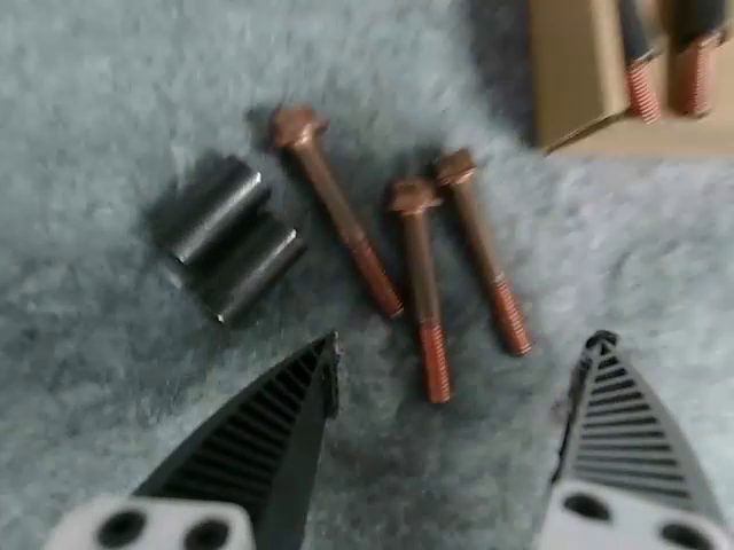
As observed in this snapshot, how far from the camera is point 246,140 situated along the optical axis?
176 millimetres

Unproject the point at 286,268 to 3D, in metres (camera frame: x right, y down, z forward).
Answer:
(-0.025, -0.002, 0.163)

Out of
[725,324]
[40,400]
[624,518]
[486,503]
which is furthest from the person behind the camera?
[725,324]

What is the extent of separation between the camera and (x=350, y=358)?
175 mm

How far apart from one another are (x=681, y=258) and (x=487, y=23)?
0.118 meters

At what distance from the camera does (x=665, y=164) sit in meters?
0.206

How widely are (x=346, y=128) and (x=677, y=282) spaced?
140mm

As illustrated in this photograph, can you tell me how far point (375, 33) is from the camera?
190mm

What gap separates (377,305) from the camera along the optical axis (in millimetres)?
179

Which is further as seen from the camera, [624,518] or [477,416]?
[477,416]

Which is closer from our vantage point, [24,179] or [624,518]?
[624,518]

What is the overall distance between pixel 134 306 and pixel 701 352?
20.7 centimetres

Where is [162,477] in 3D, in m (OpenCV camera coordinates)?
(-0.033, 0.032, 0.083)

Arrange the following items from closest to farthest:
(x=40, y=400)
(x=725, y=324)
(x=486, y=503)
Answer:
1. (x=40, y=400)
2. (x=486, y=503)
3. (x=725, y=324)

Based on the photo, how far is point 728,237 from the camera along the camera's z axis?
8.20 inches

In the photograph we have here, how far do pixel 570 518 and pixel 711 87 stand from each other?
0.679 ft

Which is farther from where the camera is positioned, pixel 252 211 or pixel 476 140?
pixel 476 140

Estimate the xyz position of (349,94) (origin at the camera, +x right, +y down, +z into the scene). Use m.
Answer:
(-0.006, -0.065, 0.185)

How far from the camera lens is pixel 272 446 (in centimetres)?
9.6

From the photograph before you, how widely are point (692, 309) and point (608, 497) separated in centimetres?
16.0

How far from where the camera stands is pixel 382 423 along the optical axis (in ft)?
0.573

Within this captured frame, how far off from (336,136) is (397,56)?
0.128 feet

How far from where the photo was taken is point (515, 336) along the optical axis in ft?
0.598
